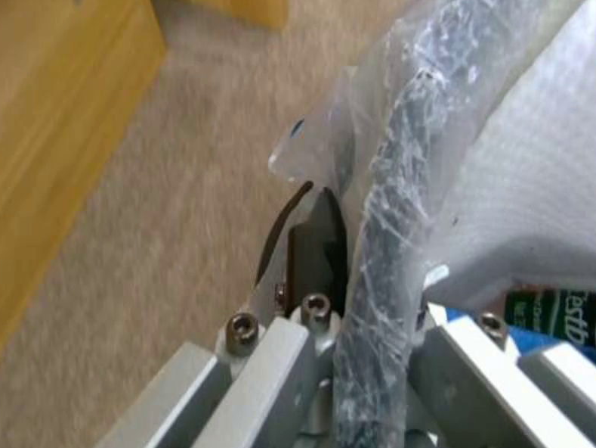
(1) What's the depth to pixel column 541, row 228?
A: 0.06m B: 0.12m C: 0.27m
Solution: B
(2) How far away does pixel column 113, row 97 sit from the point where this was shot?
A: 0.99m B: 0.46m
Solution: B
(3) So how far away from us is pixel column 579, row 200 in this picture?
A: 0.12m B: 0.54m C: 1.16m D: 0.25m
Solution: A
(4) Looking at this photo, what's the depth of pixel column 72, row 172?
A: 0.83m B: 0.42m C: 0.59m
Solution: B
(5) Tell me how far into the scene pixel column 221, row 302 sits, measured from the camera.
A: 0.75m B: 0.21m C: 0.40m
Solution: C
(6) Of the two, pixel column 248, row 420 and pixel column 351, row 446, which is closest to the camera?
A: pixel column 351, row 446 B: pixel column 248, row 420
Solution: B
